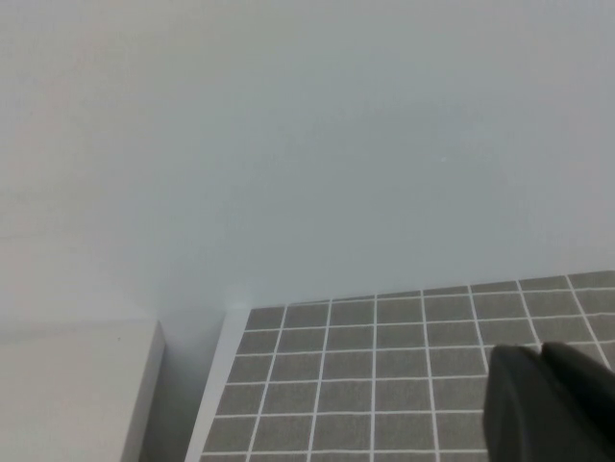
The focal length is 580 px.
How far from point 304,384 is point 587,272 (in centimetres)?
31.2

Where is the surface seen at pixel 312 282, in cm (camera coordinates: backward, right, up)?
(-61.8, 0.9, -4.7)

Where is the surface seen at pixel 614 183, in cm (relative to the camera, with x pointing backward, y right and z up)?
(-53.0, 28.1, 5.0)

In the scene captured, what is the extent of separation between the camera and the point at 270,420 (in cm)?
49.7

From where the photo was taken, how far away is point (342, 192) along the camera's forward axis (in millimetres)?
557

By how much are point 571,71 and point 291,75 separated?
0.229m

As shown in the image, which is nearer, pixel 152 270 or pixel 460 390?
pixel 460 390

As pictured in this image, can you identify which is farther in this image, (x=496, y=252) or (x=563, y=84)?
(x=496, y=252)

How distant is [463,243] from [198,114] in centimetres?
28.6

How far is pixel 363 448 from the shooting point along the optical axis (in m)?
0.457

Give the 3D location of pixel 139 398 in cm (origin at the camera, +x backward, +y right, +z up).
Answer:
(-56.1, -15.8, -15.4)

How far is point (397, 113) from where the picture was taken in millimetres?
511

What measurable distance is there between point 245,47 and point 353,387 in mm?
308

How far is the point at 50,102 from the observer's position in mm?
526

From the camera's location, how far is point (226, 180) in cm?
55.7

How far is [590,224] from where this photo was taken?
1.837 ft

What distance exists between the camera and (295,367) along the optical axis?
0.551 meters

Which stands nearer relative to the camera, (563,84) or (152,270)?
(563,84)

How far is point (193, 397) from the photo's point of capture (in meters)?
0.709

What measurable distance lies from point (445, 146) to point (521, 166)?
0.072 metres

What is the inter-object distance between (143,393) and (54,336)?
6.37 inches
